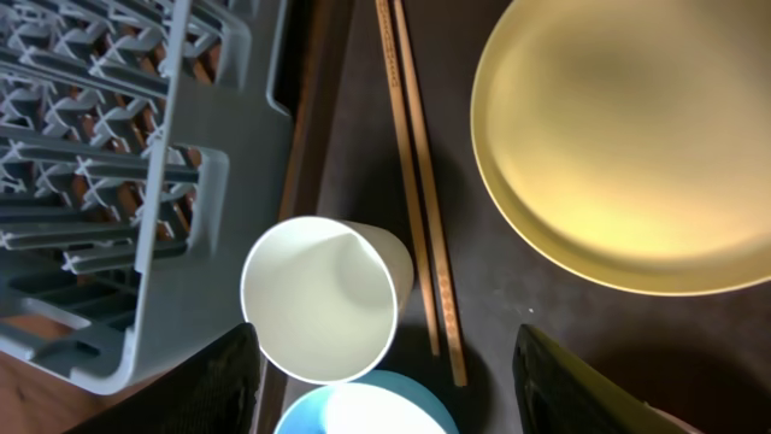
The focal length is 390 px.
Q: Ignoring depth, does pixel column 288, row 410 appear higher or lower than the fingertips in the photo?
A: lower
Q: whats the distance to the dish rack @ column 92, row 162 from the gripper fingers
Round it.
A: 20 cm
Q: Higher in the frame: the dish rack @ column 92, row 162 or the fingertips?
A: the dish rack @ column 92, row 162
